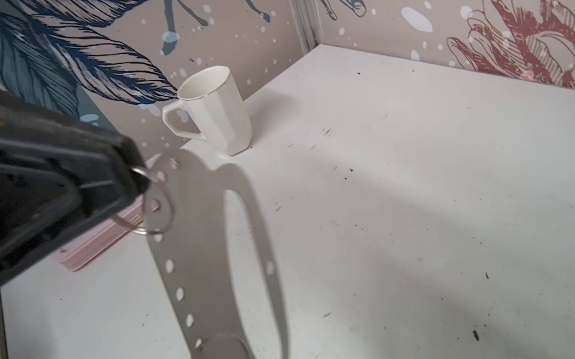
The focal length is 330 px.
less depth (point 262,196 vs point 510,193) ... Point 510,193
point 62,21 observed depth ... 0.538 meters
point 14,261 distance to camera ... 0.102 meters
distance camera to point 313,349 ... 0.292 meters
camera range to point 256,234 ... 0.415 meters
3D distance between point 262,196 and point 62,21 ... 0.393 meters
